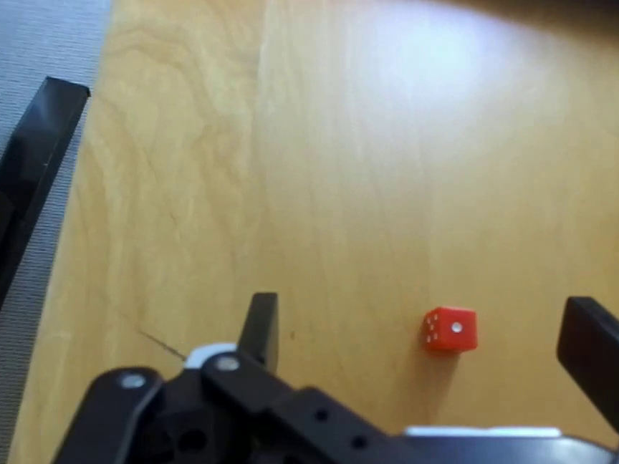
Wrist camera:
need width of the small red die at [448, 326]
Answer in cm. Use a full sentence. A gripper closing on the small red die at [448, 326] needs an opening of about 2 cm.
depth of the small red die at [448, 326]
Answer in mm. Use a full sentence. From where the picture was taken, the small red die at [448, 326] is about 195 mm away.
